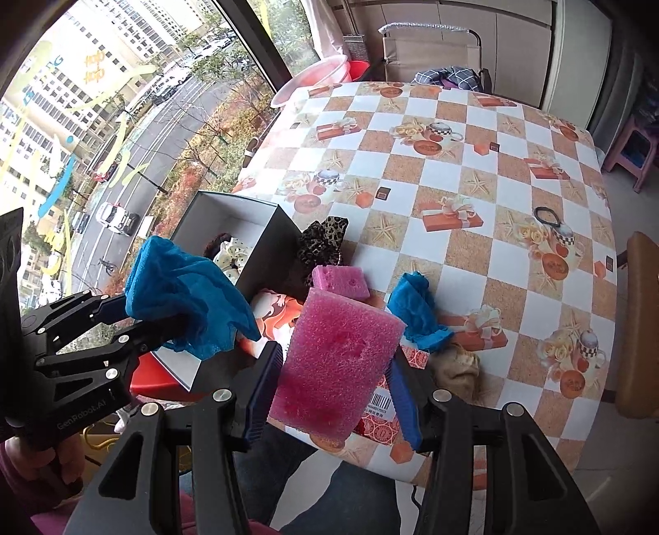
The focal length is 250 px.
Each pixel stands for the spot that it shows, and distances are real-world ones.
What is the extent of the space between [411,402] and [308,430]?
0.06 metres

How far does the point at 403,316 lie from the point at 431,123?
0.39m

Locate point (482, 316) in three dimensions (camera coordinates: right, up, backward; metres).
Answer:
(0.194, -0.045, -0.288)

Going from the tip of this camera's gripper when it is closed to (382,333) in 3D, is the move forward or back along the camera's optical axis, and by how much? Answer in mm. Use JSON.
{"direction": "back", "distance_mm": 30}

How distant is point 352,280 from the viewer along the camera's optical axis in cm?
32.8

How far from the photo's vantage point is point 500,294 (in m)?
0.29

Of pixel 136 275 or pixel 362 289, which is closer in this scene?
pixel 136 275

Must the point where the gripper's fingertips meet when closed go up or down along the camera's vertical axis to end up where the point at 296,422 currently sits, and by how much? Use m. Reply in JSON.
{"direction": "down", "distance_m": 0.029}

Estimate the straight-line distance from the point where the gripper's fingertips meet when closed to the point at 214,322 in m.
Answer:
0.09

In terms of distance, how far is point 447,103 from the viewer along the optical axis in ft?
1.30

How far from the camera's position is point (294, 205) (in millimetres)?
434

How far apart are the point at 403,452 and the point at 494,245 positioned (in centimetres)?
30.7

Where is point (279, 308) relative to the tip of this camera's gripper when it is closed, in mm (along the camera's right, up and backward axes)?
(-66, 3, -178)

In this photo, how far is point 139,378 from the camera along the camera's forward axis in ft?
1.60

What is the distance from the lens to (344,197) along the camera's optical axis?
0.41 metres

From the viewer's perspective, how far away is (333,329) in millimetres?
101

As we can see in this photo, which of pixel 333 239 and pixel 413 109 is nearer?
pixel 333 239

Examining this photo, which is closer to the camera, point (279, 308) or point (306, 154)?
point (279, 308)

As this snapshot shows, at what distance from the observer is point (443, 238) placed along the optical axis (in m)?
0.34

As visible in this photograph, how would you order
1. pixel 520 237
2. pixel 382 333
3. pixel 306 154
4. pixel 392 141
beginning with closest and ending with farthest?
1. pixel 382 333
2. pixel 520 237
3. pixel 392 141
4. pixel 306 154

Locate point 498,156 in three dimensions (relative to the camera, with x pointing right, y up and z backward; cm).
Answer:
(29.5, 22.1, -33.9)

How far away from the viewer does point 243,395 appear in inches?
2.93

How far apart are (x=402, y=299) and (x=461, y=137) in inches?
13.68

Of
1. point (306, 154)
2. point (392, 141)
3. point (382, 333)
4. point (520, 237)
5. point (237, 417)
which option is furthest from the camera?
point (306, 154)

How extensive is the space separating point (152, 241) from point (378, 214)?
323mm

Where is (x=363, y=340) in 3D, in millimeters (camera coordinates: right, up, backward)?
(12, -24, -100)

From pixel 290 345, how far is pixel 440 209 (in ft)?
1.09
